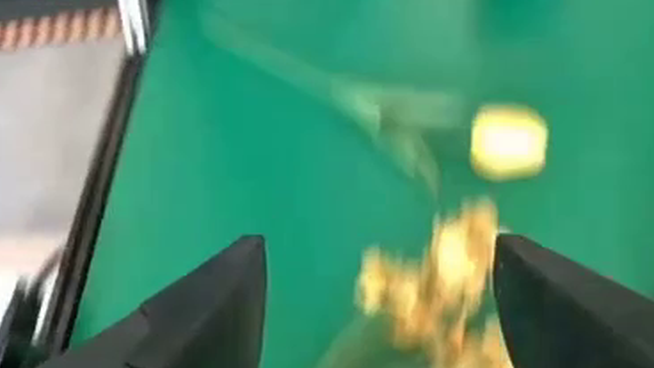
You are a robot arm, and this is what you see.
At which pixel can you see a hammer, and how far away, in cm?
hammer not visible
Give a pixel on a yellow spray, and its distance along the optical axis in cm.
(445, 292), 32.0 cm
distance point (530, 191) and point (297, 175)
approx. 16.6 cm
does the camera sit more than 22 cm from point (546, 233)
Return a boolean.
true
